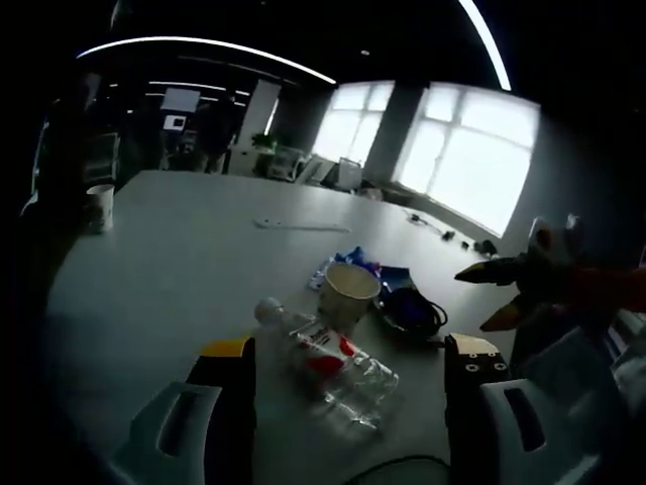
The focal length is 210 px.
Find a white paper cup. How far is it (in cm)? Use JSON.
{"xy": [353, 282], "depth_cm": 27.7}
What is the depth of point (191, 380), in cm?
5.4
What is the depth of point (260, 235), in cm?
43.8
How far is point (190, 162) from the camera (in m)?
2.125
